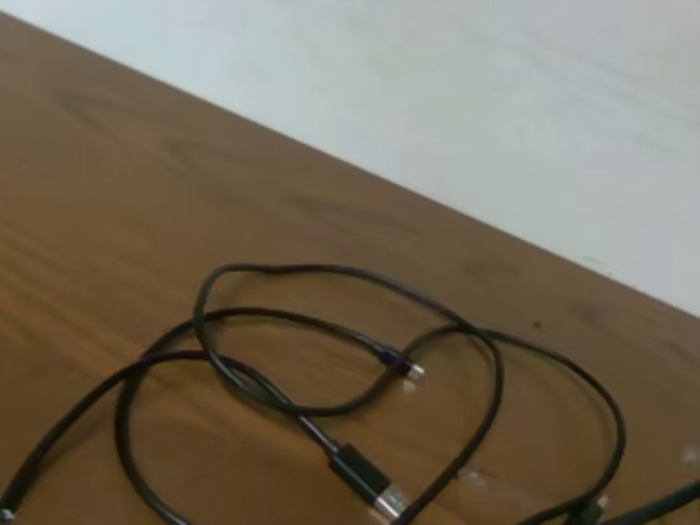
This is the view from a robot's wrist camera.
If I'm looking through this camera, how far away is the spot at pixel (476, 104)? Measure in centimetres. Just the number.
57.3
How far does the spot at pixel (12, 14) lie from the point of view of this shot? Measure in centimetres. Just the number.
63.4
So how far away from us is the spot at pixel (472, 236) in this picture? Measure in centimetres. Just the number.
58.8
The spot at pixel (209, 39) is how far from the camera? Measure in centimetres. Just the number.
60.1
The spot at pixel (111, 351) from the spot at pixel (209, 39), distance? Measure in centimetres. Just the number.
34.4
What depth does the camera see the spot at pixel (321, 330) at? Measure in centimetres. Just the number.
41.3
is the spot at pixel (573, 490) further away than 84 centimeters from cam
No
